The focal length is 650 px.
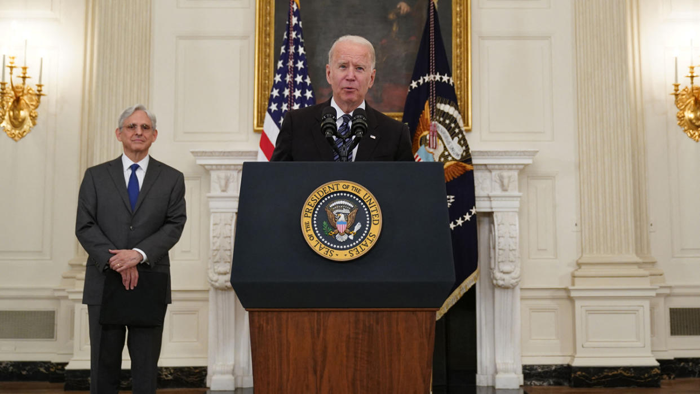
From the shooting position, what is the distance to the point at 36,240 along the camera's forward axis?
6.22m

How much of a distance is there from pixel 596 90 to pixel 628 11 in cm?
98

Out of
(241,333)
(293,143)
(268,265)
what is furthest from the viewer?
(241,333)

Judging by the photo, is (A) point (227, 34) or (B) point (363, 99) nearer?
(B) point (363, 99)

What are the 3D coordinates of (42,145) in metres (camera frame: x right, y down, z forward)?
(-2.97, -0.50, 6.28)

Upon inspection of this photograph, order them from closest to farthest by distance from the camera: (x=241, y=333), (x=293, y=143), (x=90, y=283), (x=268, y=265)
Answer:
(x=268, y=265) → (x=293, y=143) → (x=90, y=283) → (x=241, y=333)

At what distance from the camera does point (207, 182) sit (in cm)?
603

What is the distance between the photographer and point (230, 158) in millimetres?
5836

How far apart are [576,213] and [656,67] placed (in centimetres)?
171

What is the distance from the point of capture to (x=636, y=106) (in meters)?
6.33

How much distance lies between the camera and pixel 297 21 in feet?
19.4

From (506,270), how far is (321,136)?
3.76 metres

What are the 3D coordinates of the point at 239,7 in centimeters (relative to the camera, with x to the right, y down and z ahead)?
(-106, -182, 622)

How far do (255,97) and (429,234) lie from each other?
14.9 feet

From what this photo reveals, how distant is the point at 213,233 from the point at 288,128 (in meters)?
3.48

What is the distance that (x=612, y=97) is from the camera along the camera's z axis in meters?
6.09

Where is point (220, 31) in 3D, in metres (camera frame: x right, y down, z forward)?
(-1.23, -1.58, 6.20)

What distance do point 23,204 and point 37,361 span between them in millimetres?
1488

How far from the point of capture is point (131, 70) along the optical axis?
20.1 feet

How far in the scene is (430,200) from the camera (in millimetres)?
1790

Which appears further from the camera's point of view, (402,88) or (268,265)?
(402,88)

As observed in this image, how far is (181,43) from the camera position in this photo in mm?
6180

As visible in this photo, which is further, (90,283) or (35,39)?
(35,39)
